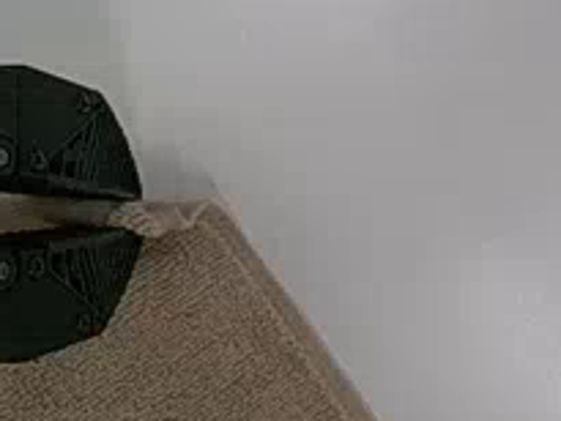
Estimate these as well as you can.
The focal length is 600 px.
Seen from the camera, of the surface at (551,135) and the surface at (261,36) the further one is the surface at (551,135).
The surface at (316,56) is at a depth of twenty-four centimetres.
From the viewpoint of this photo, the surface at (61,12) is twenty-one centimetres away.
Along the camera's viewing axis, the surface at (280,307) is twenty-three centimetres out.
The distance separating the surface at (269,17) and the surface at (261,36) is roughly one centimetre.
